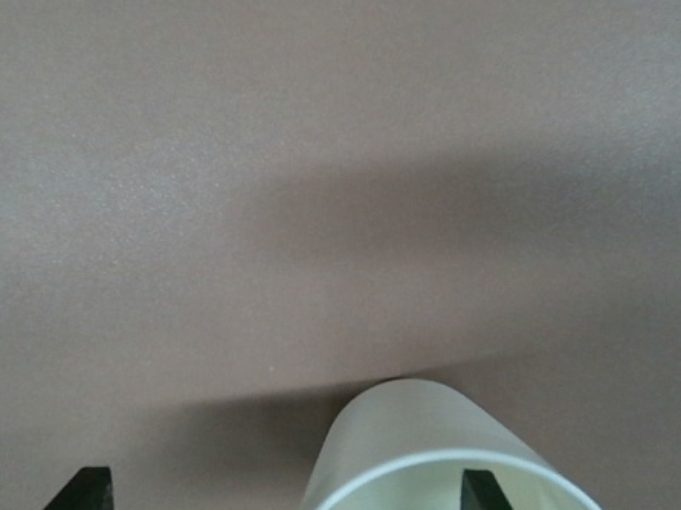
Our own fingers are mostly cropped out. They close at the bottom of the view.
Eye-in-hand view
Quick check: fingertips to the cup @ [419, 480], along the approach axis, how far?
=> 1.4 inches.
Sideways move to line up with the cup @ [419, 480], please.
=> Right 1.7 inches.
